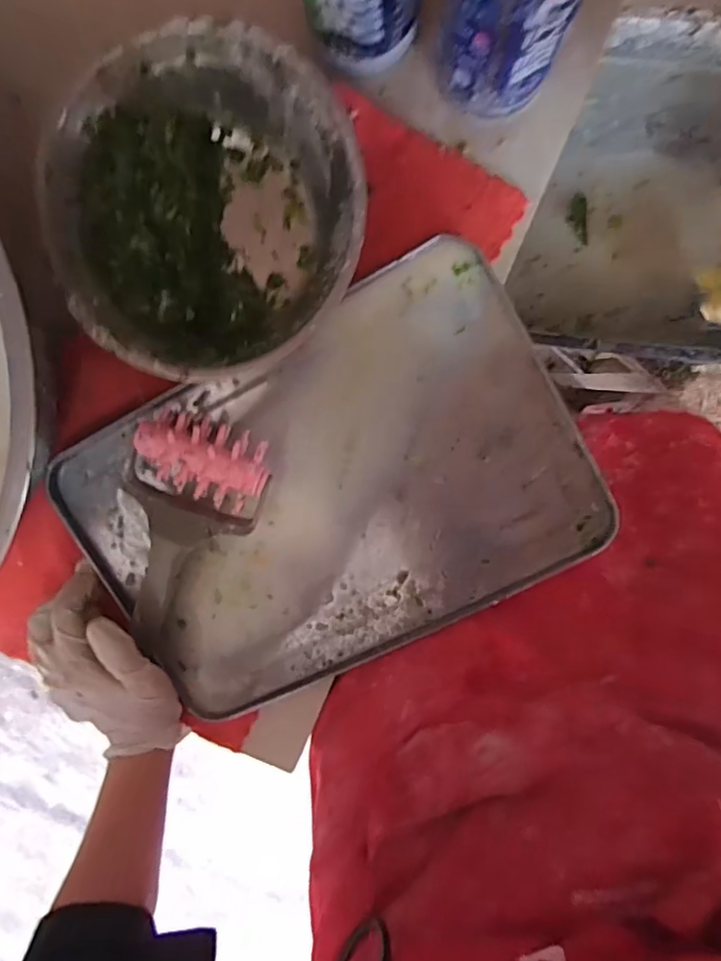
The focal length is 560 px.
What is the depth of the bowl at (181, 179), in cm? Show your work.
Opposite edges: (202, 18), (202, 381)
Actual span ≈ 22.8 cm
Span in pixels = 381 - 18 = 363 px
Distance = focal length · actual span / span in pixels = 560 · 22.8 / 363 = 35.2 cm
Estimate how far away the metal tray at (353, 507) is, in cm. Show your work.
Opposite edges: (127, 618), (549, 375)
Actual span ≈ 33.6 cm
Span in pixels = √((549 - 127)² + (618 - 375)²) = 487 px
Distance = focal length · actual span / span in pixels = 560 · 33.6 / 487 = 38.6 cm
